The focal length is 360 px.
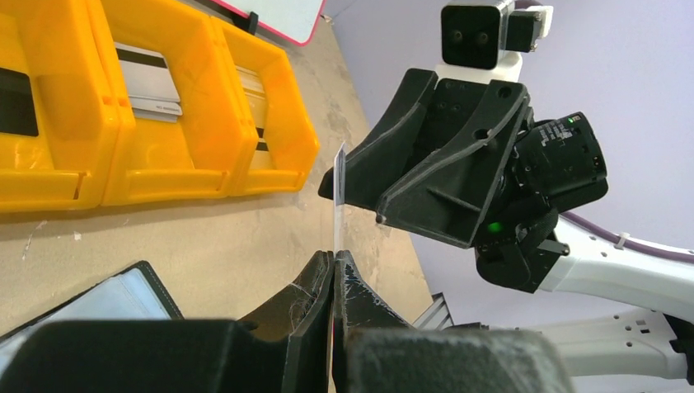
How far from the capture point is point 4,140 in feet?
0.806

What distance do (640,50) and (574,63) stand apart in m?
0.093

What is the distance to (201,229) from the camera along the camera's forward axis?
0.352 meters

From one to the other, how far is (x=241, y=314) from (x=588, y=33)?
717 mm

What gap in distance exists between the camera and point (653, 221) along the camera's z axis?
576mm

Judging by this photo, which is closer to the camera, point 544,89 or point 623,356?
point 623,356

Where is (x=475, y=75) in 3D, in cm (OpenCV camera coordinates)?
(8.8, -8.3, 24.1)

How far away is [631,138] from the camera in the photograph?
586 millimetres

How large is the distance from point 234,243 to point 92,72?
20.3 centimetres

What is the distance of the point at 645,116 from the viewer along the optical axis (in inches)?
22.67

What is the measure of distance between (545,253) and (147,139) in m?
0.377

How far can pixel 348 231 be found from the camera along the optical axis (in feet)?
1.901

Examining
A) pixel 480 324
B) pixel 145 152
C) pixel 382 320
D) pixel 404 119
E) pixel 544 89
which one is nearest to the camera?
pixel 382 320

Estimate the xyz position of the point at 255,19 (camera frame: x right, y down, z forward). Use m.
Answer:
(-0.133, -0.259, 0.520)

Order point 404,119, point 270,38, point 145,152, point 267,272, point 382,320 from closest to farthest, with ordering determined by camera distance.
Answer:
1. point 382,320
2. point 404,119
3. point 145,152
4. point 267,272
5. point 270,38

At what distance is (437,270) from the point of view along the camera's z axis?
2.559ft

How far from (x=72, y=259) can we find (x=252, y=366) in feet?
0.945

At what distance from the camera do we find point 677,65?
553mm

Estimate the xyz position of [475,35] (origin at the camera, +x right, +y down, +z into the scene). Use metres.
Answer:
(0.083, -0.105, 0.228)

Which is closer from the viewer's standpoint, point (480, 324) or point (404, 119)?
point (404, 119)

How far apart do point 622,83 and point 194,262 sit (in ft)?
2.334

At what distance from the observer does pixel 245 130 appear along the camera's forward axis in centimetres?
33.7

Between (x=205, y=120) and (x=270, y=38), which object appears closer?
(x=205, y=120)
